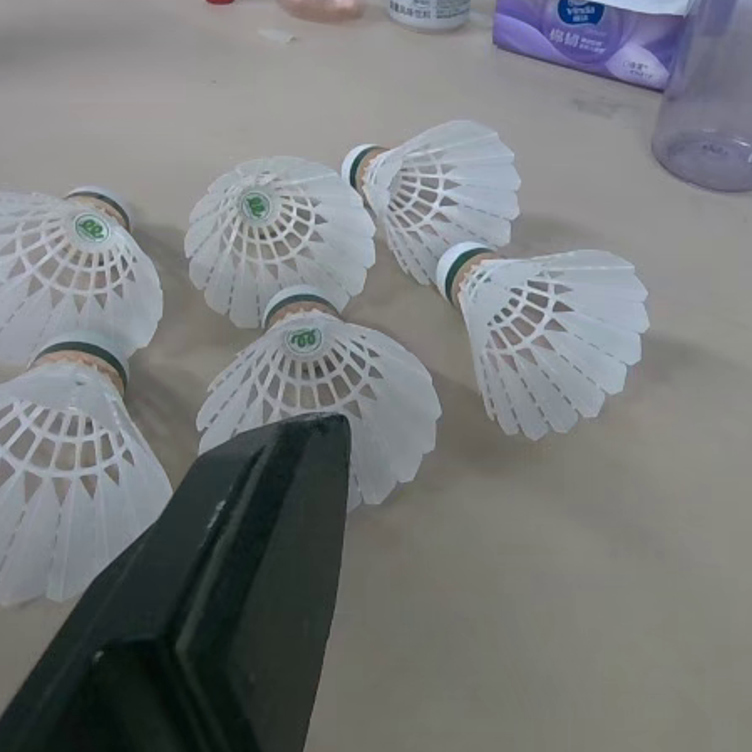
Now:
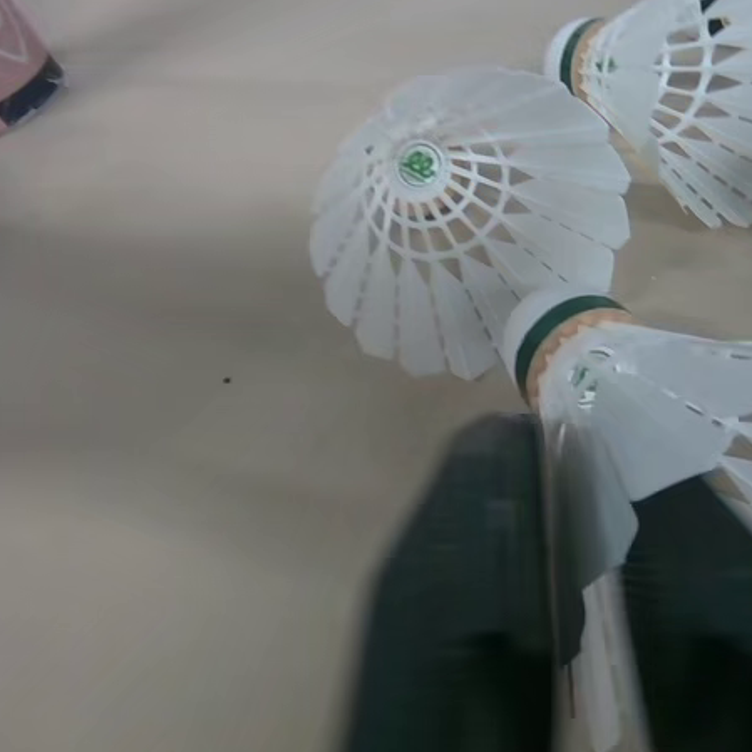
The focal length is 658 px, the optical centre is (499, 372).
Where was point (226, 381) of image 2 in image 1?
out of view
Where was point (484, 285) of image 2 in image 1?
[96, 317]
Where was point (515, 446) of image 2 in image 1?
on the gripper
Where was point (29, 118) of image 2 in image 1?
out of view
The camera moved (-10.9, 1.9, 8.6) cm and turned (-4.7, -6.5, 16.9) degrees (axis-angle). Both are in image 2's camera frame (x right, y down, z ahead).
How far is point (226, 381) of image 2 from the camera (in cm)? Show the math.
In image 1: out of view, so can't triangulate
Depth by eye ≈ 15.9 cm
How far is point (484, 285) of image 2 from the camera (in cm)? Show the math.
In image 1: (96, 317)
Lens distortion: small
Corrected for the turn = (96, 317) rotated by (4.7, 6.5, -16.9) degrees = (184, 371)
Shift in x = 184 - 484 = -300 px
Pixels from centre = 184 - 499 = -315 px
Depth = (focal length · move right - pixels from centre · move ahead) / shift = (658 · (-10.9) - (-315) · 8.6) / (-300) = (-7172.2 - (-2709)) / (-300) = -4463.2 / (-300) = 14.9 cm
